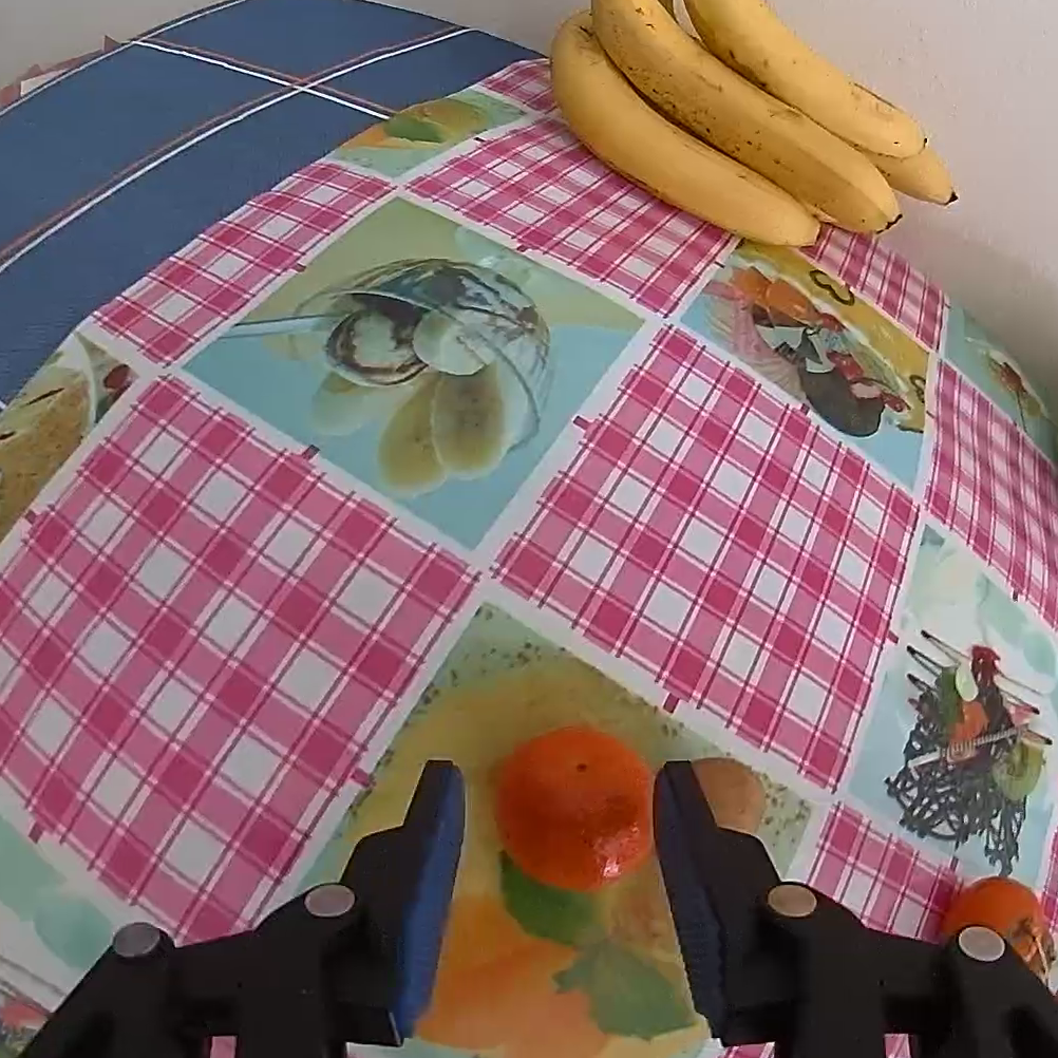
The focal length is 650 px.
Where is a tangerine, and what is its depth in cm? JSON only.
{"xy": [570, 792], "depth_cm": 13.2}
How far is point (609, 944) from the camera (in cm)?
15.0
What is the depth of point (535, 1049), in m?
0.136
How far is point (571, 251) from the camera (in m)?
0.228
